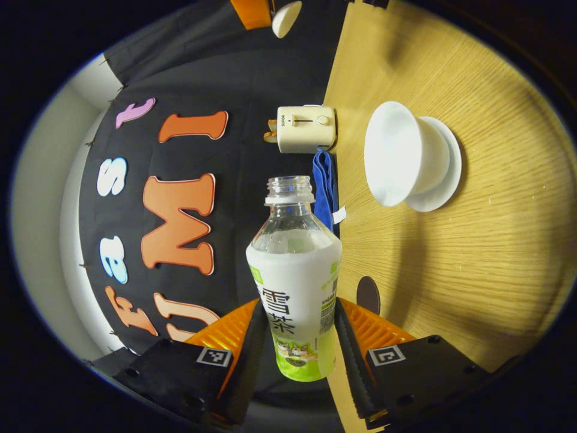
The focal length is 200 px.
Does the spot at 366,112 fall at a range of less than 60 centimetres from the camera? Yep
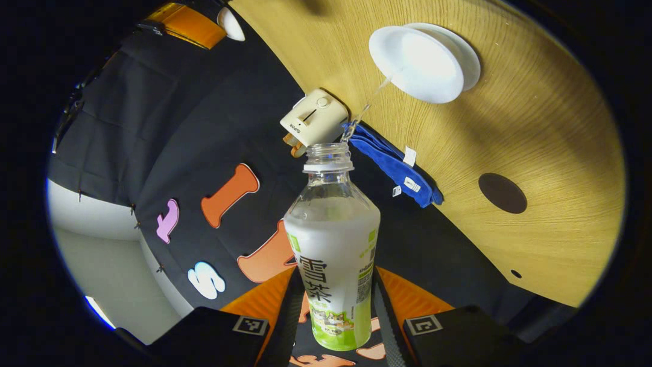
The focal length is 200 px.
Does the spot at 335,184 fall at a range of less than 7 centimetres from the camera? Nope
